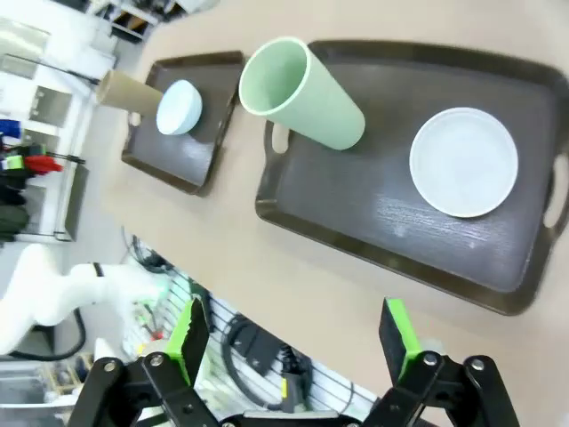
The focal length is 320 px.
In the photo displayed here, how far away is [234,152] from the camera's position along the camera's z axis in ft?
1.817

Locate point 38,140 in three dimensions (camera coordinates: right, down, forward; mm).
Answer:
(-2909, -929, 2882)

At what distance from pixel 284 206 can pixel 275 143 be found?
9.4 centimetres

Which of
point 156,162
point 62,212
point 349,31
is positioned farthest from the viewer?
point 62,212

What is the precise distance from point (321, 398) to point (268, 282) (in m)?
0.283

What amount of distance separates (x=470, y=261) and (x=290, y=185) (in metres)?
0.270

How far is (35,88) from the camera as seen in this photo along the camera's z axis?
8.526 feet

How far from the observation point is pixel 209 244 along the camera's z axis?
0.568 meters

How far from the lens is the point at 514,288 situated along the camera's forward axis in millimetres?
285

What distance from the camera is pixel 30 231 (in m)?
3.152

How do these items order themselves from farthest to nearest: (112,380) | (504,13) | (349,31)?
(349,31)
(504,13)
(112,380)

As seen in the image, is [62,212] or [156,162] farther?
[62,212]

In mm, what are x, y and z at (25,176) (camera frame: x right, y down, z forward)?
(-3079, -507, 2863)

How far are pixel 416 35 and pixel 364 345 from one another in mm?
426

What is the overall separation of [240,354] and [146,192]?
435mm

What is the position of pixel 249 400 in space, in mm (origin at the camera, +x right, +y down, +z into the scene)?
(-91, 416, 663)

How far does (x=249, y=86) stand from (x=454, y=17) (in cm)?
30.5

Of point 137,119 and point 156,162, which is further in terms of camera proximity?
point 137,119

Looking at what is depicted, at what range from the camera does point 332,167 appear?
1.422ft

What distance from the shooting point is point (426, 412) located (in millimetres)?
322

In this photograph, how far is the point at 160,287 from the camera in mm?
875

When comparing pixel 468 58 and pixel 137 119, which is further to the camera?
pixel 137 119

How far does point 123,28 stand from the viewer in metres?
2.575
